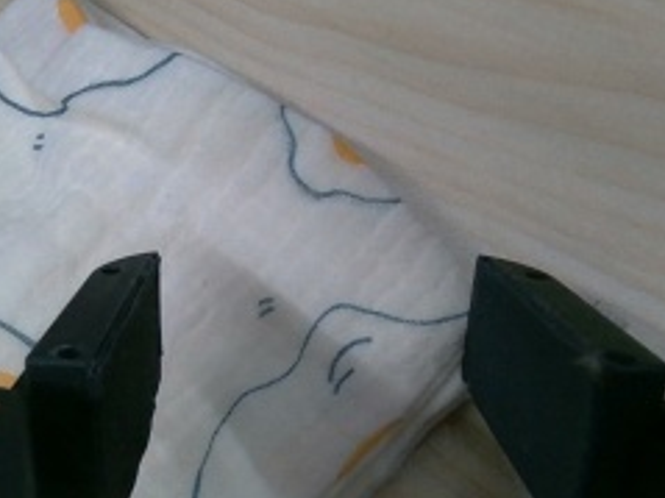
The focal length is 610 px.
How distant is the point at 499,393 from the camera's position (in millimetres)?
85

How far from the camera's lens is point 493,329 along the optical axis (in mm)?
86

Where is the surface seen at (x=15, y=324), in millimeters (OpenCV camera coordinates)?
(-63, 15, 112)

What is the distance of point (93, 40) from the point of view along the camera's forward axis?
0.137m

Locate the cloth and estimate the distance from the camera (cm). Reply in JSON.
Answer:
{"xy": [84, 198], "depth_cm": 12.5}

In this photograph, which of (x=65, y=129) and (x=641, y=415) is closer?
(x=641, y=415)

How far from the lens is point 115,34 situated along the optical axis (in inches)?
5.41

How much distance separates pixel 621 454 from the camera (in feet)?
0.225

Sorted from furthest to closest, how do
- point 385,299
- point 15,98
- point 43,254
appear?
point 15,98, point 43,254, point 385,299

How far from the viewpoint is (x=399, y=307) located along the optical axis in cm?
9.5

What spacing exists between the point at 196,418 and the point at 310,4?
110 millimetres

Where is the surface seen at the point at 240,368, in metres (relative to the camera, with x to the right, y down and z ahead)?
(-0.018, 0.023, 0.114)

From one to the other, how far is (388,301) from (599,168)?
0.063 metres

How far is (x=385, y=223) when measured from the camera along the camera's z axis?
0.111m

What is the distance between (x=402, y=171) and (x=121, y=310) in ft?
0.270

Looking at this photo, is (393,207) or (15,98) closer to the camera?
(393,207)

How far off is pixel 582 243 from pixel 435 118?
0.042 m

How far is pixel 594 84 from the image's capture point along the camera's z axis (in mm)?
141
